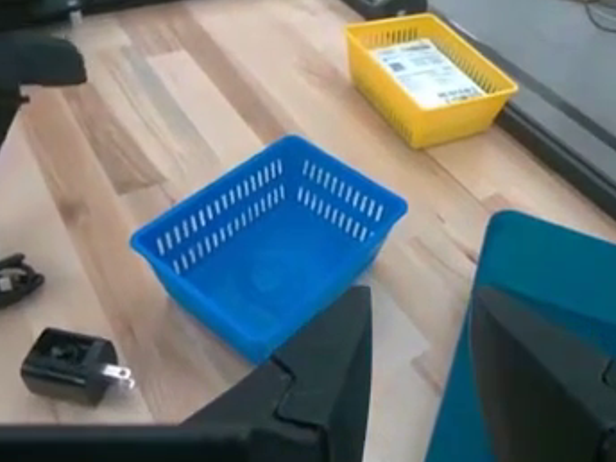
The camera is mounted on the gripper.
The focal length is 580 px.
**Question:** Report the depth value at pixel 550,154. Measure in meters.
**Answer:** 0.531 m

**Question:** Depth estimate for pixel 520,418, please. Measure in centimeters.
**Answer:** 7.9 cm

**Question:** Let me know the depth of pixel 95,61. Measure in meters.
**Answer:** 0.599 m

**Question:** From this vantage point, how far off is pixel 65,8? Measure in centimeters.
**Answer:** 62.5 cm

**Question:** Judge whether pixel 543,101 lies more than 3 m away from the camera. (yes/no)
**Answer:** No

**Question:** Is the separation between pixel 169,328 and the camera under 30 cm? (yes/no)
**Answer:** No

